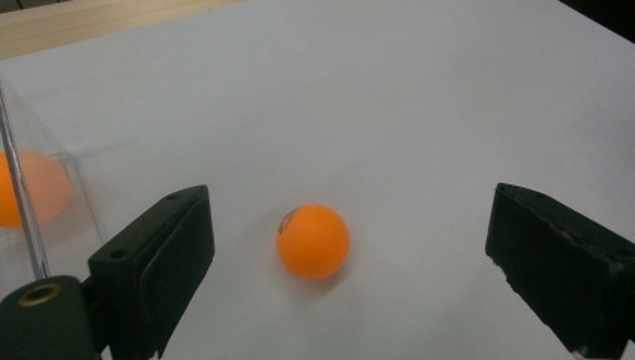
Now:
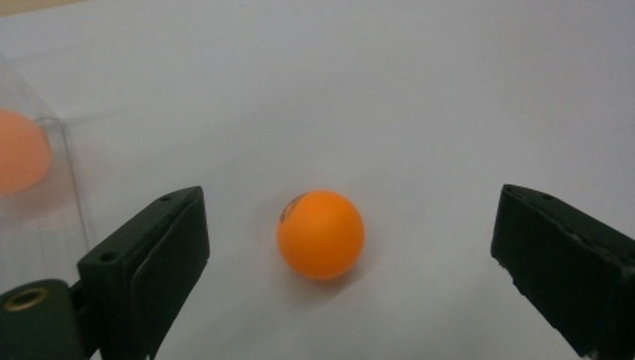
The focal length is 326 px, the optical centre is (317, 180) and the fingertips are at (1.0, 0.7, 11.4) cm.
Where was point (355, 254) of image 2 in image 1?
[343, 256]
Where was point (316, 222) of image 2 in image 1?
[309, 231]
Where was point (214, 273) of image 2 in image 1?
[220, 279]
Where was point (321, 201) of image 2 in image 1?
[312, 214]
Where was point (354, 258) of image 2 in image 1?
[342, 260]
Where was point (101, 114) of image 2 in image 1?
[108, 147]
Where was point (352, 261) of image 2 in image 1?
[341, 262]
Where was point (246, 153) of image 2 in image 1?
[242, 175]
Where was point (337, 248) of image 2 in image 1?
[328, 252]
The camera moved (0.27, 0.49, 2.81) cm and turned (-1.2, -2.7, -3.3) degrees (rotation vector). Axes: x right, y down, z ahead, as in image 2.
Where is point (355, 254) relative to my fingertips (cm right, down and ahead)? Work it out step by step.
In image 1: (343, 256)
Lens distortion: small
Corrected for the turn = (343, 256) rotated by (1.2, 2.7, 3.3) degrees = (354, 251)
Disparity in y = 251 - 254 = -3 px, too small to triangulate
Estimated depth ≈ 14.1 cm
Right of the camera = (x - centre x) × depth / focal length = (355 - 317) × 14.1 / 326 = 1.6 cm
Down from the camera = (y - centre y) × depth / focal length = (254 - 180) × 14.1 / 326 = 3.2 cm
From the fingertips = (right, down, depth) - fingertips = (1.6, 3.2, 14.1) - (1.0, 0.7, 11.4) = (0.6, 2.5, 2.7) cm
Between the fingers? no
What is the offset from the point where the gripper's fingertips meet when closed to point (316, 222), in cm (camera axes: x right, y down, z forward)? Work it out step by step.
In image 1: (309, 231)
Lens distortion: small
Corrected for the turn = (309, 231) rotated by (1.2, 2.7, 3.3) degrees = (322, 224)
Disparity in x = 322 - 316 = 6 px, too small to triangulate
Estimated depth ≈ 13.4 cm
Right of the camera = (x - centre x) × depth / focal length = (316 - 317) × 13.4 / 326 = 0.0 cm
Down from the camera = (y - centre y) × depth / focal length = (222 - 180) × 13.4 / 326 = 1.7 cm
From the fingertips = (right, down, depth) - fingertips = (0.0, 1.7, 13.4) - (1.0, 0.7, 11.4) = (-1.0, 1.0, 2.0) cm
Between the fingers? no
